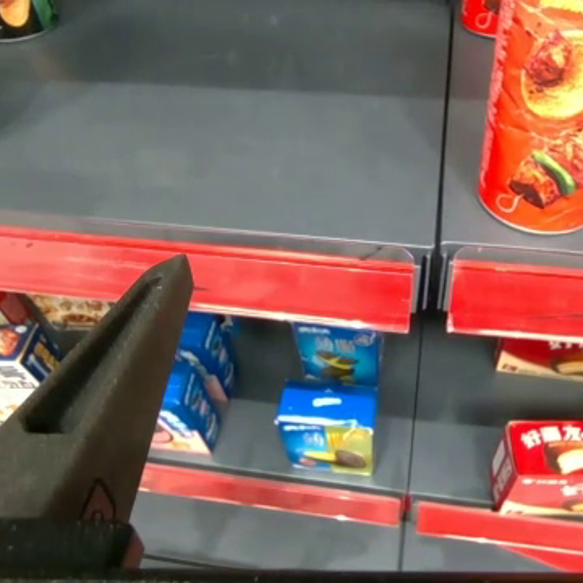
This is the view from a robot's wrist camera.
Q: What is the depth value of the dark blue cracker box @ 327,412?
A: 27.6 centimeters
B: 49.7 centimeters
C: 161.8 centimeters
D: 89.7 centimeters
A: B
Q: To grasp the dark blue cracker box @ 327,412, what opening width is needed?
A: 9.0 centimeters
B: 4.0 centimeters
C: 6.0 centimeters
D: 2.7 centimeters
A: A
